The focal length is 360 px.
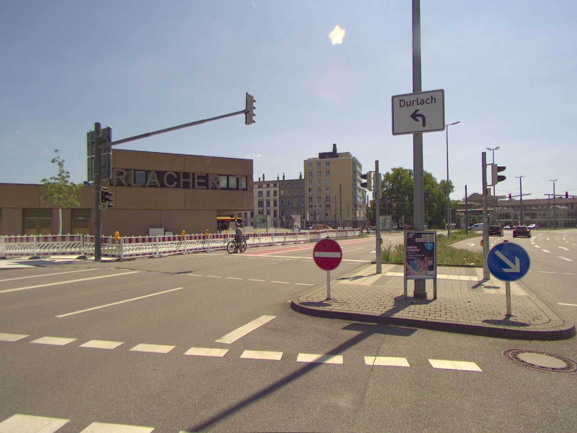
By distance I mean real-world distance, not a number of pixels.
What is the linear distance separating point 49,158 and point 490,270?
23.1 metres

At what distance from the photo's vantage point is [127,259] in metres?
14.4

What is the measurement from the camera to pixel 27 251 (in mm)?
17031

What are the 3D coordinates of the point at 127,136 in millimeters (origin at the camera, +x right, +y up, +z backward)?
(-7189, 3423, -15892)

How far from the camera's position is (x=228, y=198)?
108 feet

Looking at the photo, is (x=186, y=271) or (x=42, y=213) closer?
(x=186, y=271)

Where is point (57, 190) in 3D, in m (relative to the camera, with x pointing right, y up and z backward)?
(-13.19, 1.41, -20.32)

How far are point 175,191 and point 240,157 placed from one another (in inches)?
266

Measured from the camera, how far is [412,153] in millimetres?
6964

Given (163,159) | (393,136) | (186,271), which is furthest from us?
(163,159)

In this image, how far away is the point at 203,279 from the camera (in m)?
9.28

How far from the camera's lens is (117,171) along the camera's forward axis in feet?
95.0

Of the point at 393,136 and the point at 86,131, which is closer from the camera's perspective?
the point at 393,136

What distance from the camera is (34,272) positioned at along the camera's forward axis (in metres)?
10.1

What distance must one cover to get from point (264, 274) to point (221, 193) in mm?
23084

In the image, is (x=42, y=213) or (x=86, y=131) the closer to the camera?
(x=86, y=131)

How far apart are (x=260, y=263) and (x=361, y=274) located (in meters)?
3.94

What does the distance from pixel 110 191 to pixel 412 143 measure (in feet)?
89.3

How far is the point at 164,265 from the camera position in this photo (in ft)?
39.7

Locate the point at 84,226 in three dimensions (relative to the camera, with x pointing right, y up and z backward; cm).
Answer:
(-1600, -74, -2784)

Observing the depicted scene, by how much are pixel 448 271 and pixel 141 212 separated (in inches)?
995

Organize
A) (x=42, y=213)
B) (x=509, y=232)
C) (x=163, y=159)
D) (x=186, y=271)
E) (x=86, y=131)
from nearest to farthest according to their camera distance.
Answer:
(x=186, y=271) → (x=86, y=131) → (x=42, y=213) → (x=163, y=159) → (x=509, y=232)

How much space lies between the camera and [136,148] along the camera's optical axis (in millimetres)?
29343
